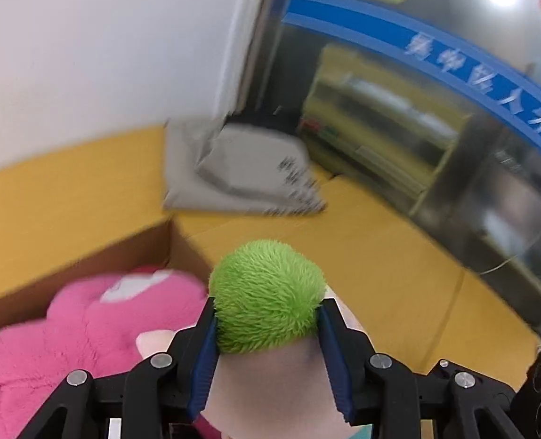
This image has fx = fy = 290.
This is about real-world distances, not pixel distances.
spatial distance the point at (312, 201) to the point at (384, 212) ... 225 mm.
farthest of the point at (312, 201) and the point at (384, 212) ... The point at (384, 212).
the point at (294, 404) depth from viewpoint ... 88 mm.
